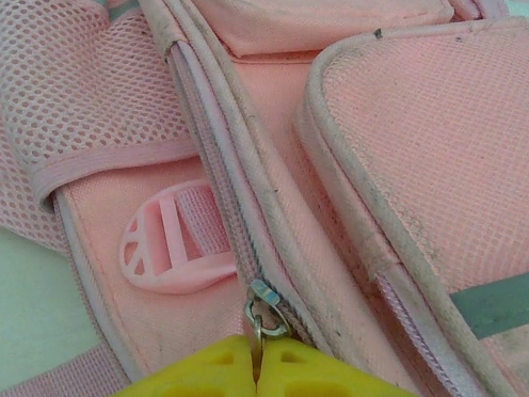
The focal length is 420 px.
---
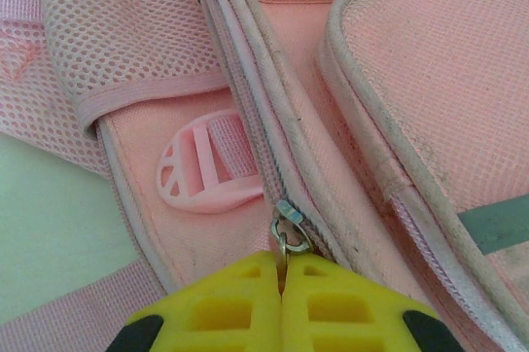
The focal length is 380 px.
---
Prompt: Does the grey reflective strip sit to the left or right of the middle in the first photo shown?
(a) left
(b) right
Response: b

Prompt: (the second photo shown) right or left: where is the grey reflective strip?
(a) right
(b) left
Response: a

